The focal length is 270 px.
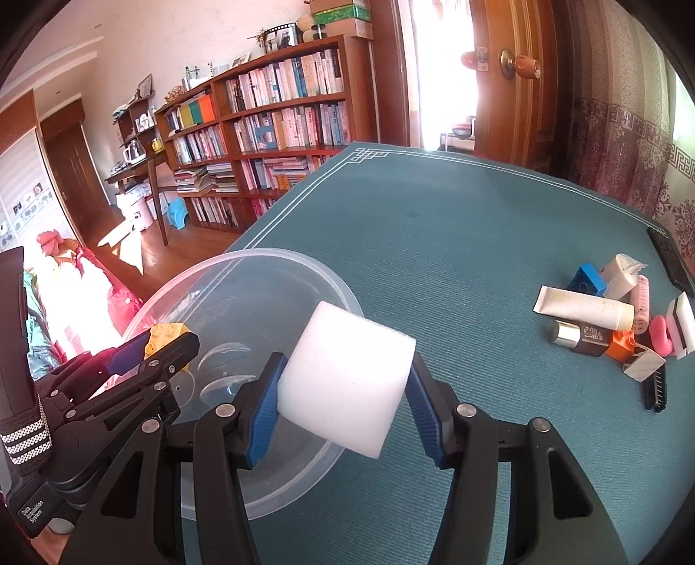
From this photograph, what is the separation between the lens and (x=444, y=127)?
7.844ft

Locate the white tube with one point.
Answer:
[581, 306]

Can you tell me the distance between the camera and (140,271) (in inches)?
65.11

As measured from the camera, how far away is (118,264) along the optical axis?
5.984 ft

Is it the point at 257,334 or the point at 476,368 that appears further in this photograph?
the point at 257,334

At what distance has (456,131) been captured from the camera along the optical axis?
7.383 ft

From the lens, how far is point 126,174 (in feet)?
5.220

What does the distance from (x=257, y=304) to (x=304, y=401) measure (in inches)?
5.99

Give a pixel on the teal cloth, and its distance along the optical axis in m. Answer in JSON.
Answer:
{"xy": [434, 226], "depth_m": 0.284}

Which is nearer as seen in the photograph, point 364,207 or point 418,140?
point 364,207

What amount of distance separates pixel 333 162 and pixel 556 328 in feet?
1.455

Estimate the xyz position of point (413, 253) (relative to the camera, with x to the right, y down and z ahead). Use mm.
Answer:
(70, -36, 257)

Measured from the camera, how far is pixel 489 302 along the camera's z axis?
203mm

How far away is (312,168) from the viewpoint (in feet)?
3.986

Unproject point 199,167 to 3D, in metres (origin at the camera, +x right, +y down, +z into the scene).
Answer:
(-1.004, -0.855, 1.532)

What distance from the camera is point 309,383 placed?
0.099 meters

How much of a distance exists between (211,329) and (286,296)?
0.078m

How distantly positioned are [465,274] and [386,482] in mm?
186

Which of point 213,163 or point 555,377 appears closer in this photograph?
point 555,377
